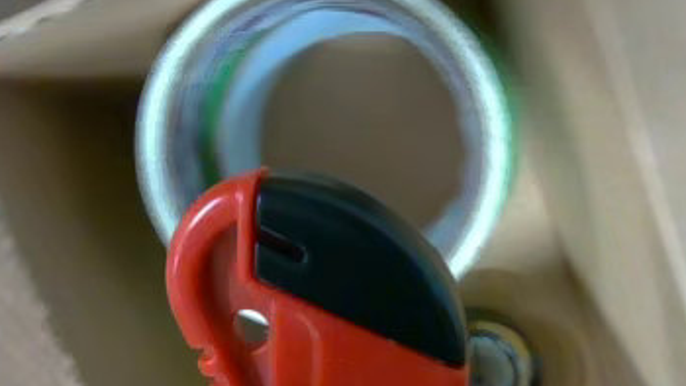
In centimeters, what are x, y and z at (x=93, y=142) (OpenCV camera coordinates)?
(-7.8, -1.5, 20.0)

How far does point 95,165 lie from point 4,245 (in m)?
0.081

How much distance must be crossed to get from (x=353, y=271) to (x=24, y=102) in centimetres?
13.5

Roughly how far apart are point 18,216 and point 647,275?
0.151m

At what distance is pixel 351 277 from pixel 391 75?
16.7cm

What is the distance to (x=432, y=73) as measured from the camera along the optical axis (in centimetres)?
22.9

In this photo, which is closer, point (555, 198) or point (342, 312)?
point (342, 312)

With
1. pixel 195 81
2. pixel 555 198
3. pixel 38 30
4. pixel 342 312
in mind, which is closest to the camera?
pixel 342 312

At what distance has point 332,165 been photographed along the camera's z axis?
235 millimetres

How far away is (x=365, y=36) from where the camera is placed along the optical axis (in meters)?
0.230

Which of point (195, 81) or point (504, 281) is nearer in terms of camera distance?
point (195, 81)

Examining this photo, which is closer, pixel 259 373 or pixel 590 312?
pixel 259 373

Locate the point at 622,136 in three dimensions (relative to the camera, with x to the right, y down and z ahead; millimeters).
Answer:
(58, -12, 133)

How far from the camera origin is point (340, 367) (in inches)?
2.83

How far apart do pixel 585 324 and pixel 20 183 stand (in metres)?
0.193

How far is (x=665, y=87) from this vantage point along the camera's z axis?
5.05 inches

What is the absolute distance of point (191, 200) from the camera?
174mm

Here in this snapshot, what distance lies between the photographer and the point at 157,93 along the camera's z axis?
6.29 inches

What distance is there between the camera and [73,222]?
6.72 inches

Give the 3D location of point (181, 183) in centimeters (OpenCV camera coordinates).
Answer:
(-4.3, -0.2, 17.1)

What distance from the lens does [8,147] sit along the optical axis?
157mm

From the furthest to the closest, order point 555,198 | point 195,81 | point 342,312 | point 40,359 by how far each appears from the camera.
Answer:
point 40,359, point 555,198, point 195,81, point 342,312
